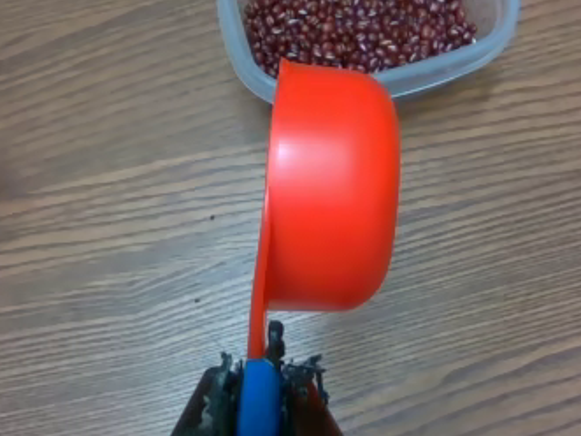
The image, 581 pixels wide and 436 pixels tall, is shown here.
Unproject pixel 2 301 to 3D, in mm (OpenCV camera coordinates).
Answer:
(-175, 51, 344)

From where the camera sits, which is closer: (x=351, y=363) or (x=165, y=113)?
(x=351, y=363)

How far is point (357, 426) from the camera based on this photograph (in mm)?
321

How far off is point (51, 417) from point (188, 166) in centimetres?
16.7

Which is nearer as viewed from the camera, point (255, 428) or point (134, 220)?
point (255, 428)

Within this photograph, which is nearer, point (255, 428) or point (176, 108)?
point (255, 428)

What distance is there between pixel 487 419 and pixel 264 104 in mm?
229

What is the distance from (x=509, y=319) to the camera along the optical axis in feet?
1.094

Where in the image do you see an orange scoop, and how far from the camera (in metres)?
(332, 194), 0.106 metres

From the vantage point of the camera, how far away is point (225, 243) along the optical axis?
350 millimetres

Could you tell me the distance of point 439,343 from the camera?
33.1 centimetres

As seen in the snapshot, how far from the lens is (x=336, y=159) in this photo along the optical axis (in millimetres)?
107

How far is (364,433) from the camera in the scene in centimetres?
32.0

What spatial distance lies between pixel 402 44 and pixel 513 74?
0.289 feet

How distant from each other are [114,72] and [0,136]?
8.6 centimetres

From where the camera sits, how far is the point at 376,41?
33.5 centimetres

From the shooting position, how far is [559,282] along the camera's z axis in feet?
1.111

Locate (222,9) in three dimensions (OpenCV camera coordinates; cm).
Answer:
(-3.8, -11.5, 30.8)
